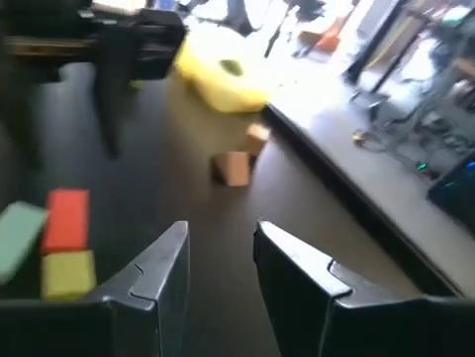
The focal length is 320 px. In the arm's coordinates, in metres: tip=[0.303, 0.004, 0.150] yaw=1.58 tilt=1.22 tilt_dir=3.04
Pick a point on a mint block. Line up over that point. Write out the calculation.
Mint block: pixel (3, 243)
Spot straight below the gripper: below the image
Error right in the image ≈ -0.116 m
Error up in the image ≈ 0.076 m
Image right, in the arm's axes = (cos(yaw), sin(yaw)) = (cos(1.58), sin(1.58)) = (-0.009, 1.000)
Image up, in the arm's axes = (-sin(yaw), cos(yaw)) = (-1.000, -0.009)
Move = error right × image right + error up × image up = -0.116 × (-0.009, 1.000) + 0.076 × (-1.000, -0.009) = (-0.075, -0.117) m
Target = tip + move = (0.303, 0.004) + (-0.075, -0.117) = (0.228, -0.113) m
Length of the move = √((-0.075)² + (-0.117)²) = 0.139 m
Lined up before the move (within 0.02 m)? 0.139 ≥ 0.02, so no
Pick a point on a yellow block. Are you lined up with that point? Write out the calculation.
Yellow block: pixel (68, 273)
Spot straight below the gripper: below the image
Error right in the image ≈ -0.064 m
Error up in the image ≈ 0.054 m
Image right, in the arm's axes = (cos(yaw), sin(yaw)) = (cos(1.58), sin(1.58)) = (-0.009, 1.000)
Image up, in the arm's axes = (-sin(yaw), cos(yaw)) = (-1.000, -0.009)
Move = error right × image right + error up × image up = -0.064 × (-0.009, 1.000) + 0.054 × (-1.000, -0.009) = (-0.053, -0.064) m
Target = tip + move = (0.303, 0.004) + (-0.053, -0.064) = (0.250, -0.060) m
Length of the move = √((-0.053)² + (-0.064)²) = 0.083 m
Lined up (within 0.02 m)? 0.083 ≥ 0.02, so no
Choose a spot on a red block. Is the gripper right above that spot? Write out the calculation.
Red block: pixel (66, 218)
Spot straight below the gripper: below the image
Error right in the image ≈ -0.080 m
Error up in the image ≈ 0.109 m
Image right, in the arm's axes = (cos(yaw), sin(yaw)) = (cos(1.58), sin(1.58)) = (-0.009, 1.000)
Image up, in the arm's axes = (-sin(yaw), cos(yaw)) = (-1.000, -0.009)
Move = error right × image right + error up × image up = -0.080 × (-0.009, 1.000) + 0.109 × (-1.000, -0.009) = (-0.108, -0.081) m
Target = tip + move = (0.303, 0.004) + (-0.108, -0.081) = (0.195, -0.077) m
Length of the move = √((-0.108)² + (-0.081)²) = 0.135 m
Lined up (within 0.02 m)? 0.135 ≥ 0.02, so no
